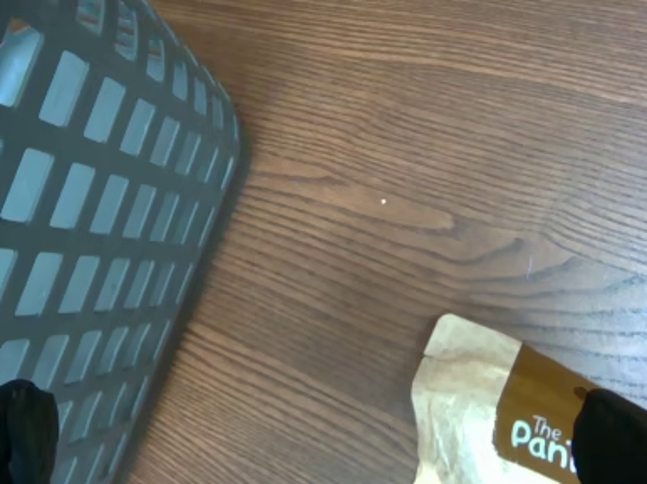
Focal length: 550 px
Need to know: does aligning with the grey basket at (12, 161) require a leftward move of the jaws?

Yes.

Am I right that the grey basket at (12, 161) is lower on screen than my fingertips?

No.

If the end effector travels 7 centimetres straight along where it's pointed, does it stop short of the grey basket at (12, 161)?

Yes.

